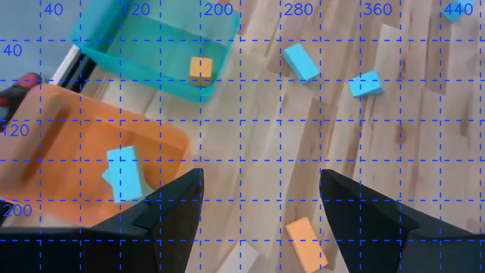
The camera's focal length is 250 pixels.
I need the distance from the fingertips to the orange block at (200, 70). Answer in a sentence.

The gap is 264 mm.

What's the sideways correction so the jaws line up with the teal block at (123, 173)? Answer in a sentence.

It comes to 146 mm left.

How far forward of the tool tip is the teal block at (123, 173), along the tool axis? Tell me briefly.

Still 149 mm.

